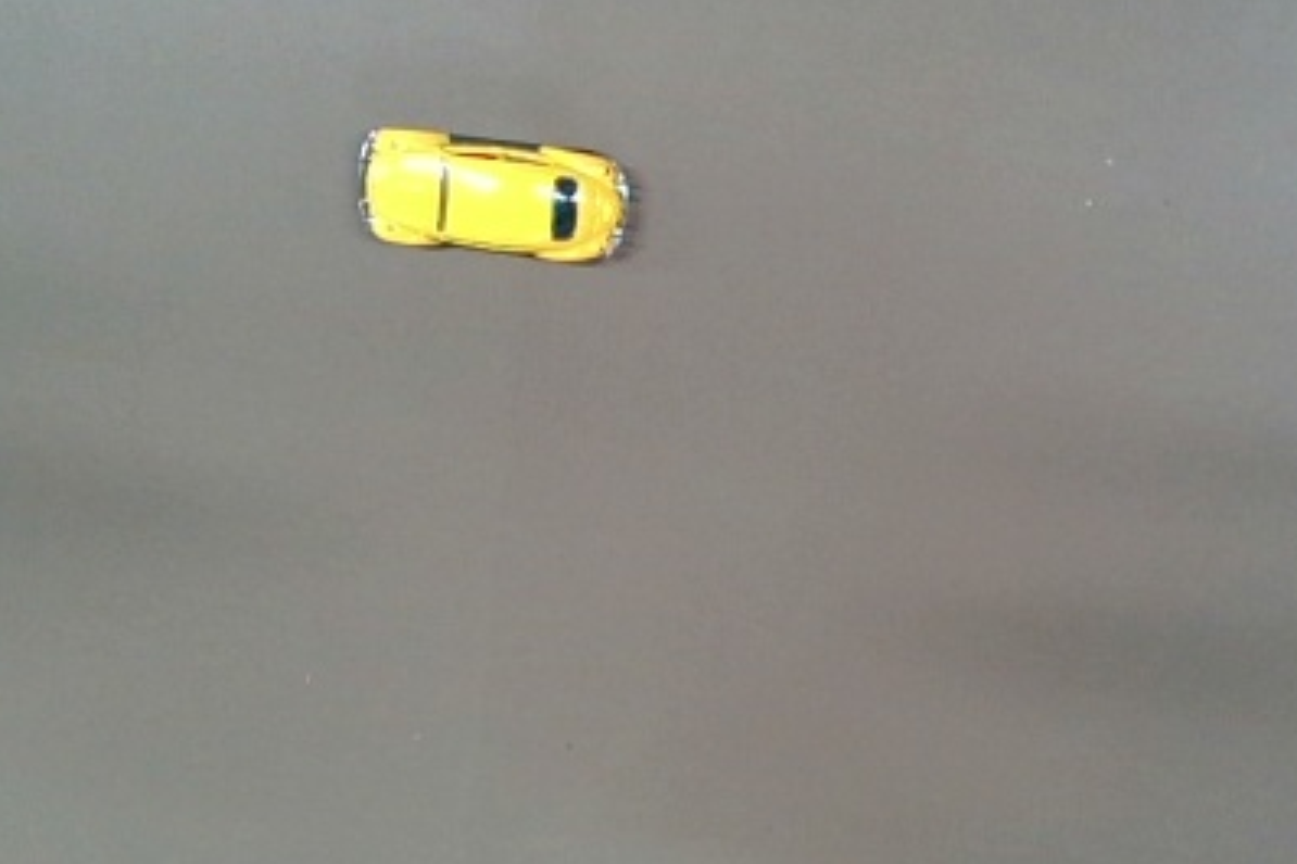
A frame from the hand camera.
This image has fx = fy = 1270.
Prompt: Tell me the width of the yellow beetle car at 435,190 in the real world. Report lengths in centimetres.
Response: approx. 4.4 cm

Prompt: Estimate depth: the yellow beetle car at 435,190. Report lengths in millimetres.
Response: approx. 511 mm

